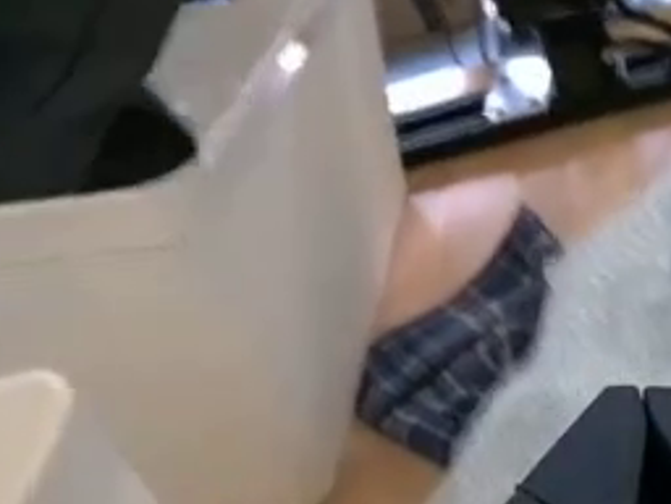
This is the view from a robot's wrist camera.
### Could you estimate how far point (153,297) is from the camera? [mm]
374 mm

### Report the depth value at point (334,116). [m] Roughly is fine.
0.50 m

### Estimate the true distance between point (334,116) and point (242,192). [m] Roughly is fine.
0.14 m

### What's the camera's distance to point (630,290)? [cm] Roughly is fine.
24 cm

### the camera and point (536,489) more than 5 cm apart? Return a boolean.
true

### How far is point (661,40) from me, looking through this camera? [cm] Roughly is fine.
67 cm

